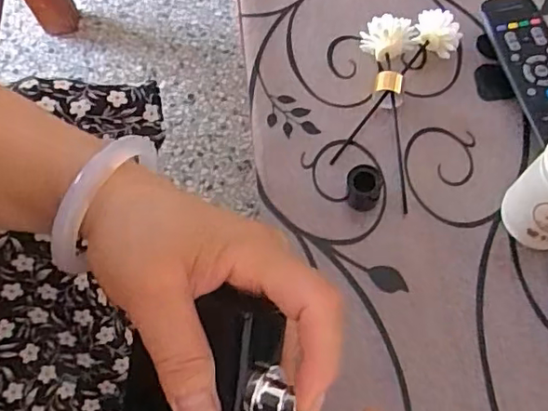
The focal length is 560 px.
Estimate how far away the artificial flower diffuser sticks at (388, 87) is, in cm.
44.2
